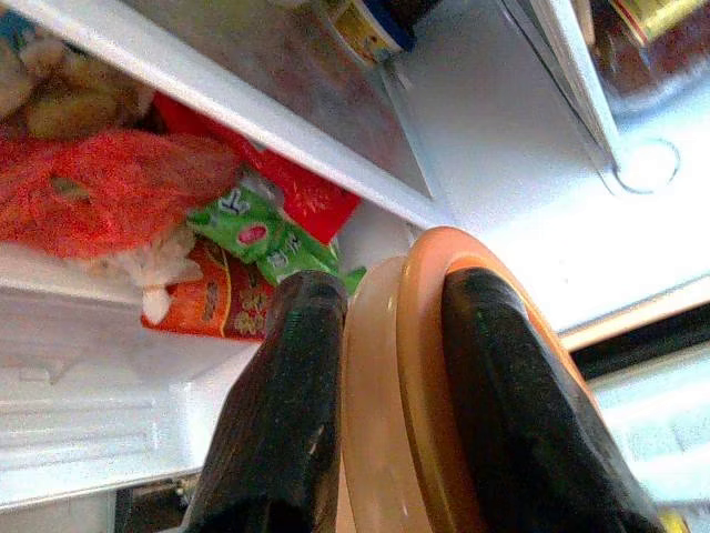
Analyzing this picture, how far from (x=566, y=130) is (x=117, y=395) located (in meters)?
0.64

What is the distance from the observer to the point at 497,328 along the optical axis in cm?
7.0

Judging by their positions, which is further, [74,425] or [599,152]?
[74,425]

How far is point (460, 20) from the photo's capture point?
47.4cm

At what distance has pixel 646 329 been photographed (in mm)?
369

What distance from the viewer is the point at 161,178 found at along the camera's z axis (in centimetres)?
33.4

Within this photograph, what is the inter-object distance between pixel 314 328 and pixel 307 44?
0.36 m

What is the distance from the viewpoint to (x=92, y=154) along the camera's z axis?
0.31 meters

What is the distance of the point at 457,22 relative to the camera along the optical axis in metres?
0.48

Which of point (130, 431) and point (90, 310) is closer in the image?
point (90, 310)

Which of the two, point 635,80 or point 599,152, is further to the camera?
point 599,152

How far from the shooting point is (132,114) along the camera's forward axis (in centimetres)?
35.3

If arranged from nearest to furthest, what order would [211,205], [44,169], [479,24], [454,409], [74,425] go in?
[454,409] < [44,169] < [211,205] < [479,24] < [74,425]

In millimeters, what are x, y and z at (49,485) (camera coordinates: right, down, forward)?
(-361, 258, 532)

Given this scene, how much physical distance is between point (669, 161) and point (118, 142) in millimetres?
421

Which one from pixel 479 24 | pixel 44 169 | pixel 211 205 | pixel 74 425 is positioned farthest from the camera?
pixel 74 425

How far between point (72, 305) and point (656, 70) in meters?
0.48

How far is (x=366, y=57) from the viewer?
0.48 m

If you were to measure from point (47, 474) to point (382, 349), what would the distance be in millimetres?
625

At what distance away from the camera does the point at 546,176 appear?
0.42 meters

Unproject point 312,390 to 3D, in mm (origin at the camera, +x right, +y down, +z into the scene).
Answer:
(-6, 17, 61)

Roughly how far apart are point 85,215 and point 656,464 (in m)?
0.46

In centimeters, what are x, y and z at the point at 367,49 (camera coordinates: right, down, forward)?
(1.0, -22.4, 47.4)
